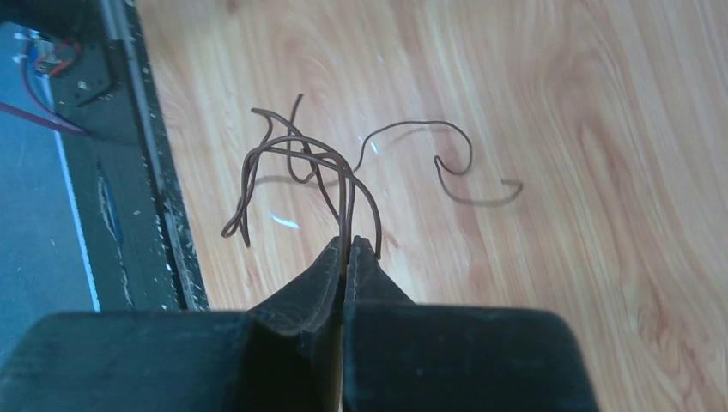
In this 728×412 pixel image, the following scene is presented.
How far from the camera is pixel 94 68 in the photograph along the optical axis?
0.406 meters

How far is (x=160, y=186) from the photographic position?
1.283 feet

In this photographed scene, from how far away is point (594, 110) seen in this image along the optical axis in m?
0.244

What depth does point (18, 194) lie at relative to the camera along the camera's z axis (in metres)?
0.469

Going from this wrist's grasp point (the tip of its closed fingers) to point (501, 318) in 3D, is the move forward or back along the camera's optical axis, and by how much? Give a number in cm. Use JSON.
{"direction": "back", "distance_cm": 11.6}

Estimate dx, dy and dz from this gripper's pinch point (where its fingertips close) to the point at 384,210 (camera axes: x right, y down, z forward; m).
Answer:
(0.025, -0.013, 0.151)

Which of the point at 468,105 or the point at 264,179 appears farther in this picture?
the point at 264,179

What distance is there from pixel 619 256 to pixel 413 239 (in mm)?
139

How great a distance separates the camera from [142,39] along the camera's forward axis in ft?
1.279

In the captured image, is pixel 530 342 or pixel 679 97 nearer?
pixel 530 342

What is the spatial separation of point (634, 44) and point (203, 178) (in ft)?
1.205

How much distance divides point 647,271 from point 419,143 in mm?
175

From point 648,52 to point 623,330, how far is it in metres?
0.180

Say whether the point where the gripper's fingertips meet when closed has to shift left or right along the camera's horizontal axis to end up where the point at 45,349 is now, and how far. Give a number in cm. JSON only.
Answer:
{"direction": "left", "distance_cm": 2.1}

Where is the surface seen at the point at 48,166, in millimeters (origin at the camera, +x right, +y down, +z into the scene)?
(-382, -47, 447)

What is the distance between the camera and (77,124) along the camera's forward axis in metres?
0.422

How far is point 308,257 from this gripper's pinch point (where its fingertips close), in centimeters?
18.4

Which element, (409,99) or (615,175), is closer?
(615,175)

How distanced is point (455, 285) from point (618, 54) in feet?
0.627

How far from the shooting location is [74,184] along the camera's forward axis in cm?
42.8

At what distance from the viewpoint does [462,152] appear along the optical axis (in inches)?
10.85

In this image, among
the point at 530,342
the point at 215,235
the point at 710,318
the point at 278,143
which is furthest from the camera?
the point at 215,235

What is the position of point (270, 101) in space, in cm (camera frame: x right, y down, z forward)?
(-8.1, -9.3, 33.5)

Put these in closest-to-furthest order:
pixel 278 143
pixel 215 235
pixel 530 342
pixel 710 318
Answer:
1. pixel 530 342
2. pixel 710 318
3. pixel 278 143
4. pixel 215 235

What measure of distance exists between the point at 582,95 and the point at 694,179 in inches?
3.31

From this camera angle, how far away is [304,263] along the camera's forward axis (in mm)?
328

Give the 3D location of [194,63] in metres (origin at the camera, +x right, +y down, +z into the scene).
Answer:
(-0.166, -0.140, 0.366)
